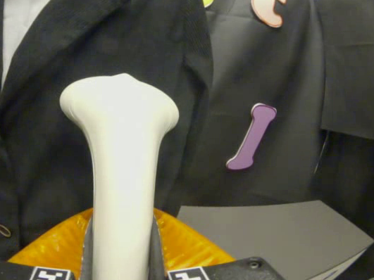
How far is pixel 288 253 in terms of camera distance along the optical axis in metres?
0.353

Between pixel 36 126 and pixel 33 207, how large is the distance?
0.103 m

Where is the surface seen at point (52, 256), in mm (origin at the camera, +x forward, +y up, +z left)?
(74, -62, 53)

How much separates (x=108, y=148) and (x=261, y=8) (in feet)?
2.868

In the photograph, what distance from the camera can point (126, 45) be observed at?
0.200m

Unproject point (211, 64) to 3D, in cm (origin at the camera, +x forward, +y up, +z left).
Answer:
(24.7, 9.7, -3.2)

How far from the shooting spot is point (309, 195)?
0.932 m

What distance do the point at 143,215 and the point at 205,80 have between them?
17.9 cm

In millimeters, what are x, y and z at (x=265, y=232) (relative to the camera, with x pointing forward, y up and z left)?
(429, -228, -184)

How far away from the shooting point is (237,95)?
76.9 centimetres

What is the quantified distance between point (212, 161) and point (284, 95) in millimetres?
421

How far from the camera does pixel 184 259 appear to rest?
89mm

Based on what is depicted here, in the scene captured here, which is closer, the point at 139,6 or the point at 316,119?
the point at 139,6

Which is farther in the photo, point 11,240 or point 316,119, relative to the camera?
point 316,119

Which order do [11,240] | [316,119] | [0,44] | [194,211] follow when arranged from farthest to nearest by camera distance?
1. [316,119]
2. [194,211]
3. [11,240]
4. [0,44]

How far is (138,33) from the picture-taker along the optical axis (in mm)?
202

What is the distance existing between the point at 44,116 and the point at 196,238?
7.01 inches

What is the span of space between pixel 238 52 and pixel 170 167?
2.106ft

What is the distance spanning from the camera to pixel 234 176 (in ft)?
2.923

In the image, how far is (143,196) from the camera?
12.3 centimetres

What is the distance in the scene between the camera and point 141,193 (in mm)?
122

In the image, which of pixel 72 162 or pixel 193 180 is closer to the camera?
pixel 72 162

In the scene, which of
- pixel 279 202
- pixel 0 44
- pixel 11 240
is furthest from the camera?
pixel 279 202
